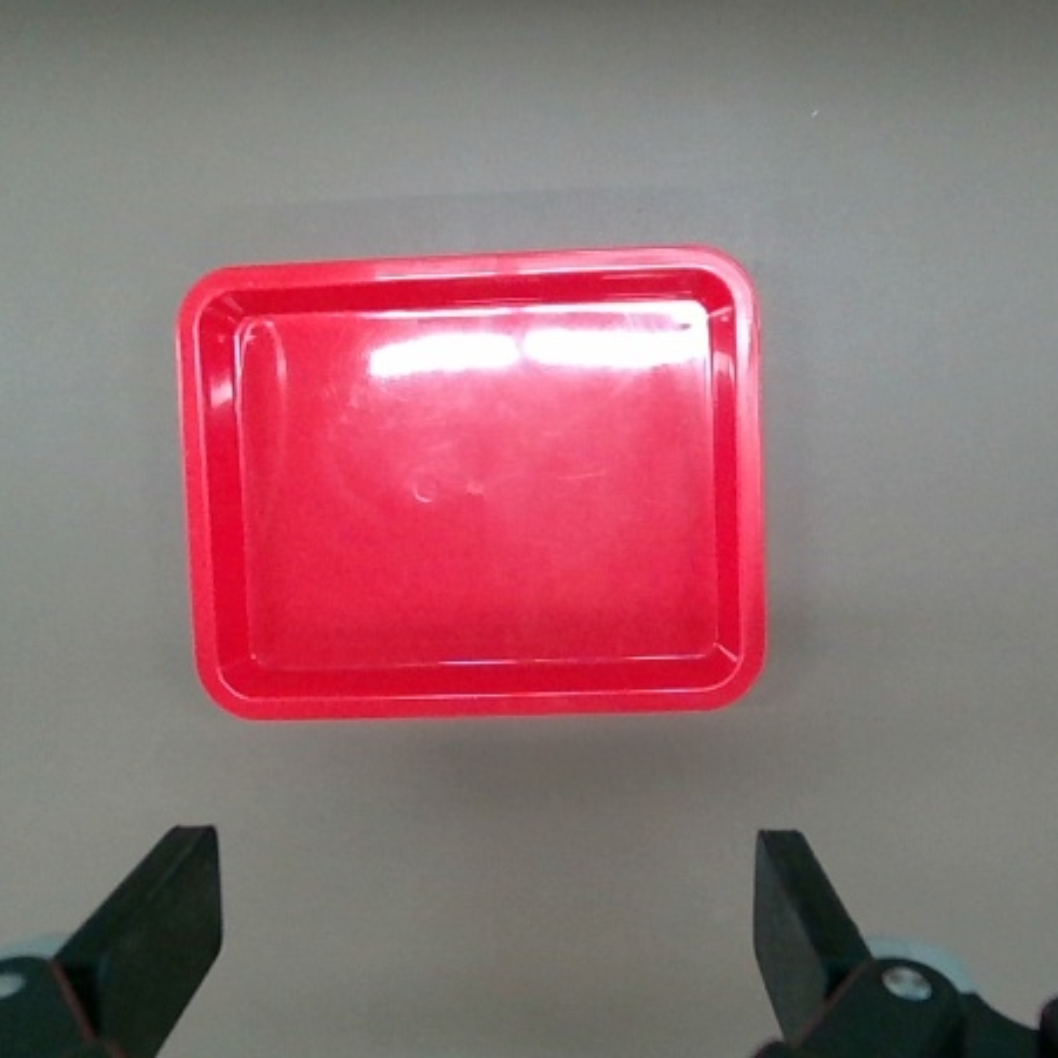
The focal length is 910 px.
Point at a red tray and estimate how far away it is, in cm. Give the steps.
Pixel: (470, 484)
Edges: (187, 491), (761, 477)
Size in the image = √((761 - 187)² + (491 - 477)²) = 574 px
Physical size ≈ 33.0 cm
Distance from the camera = focal length × physical size / size in the image = 910 × 33.0 / 574 = 52.3 cm
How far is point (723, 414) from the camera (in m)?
0.53
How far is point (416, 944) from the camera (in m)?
0.57
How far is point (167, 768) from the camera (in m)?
0.57
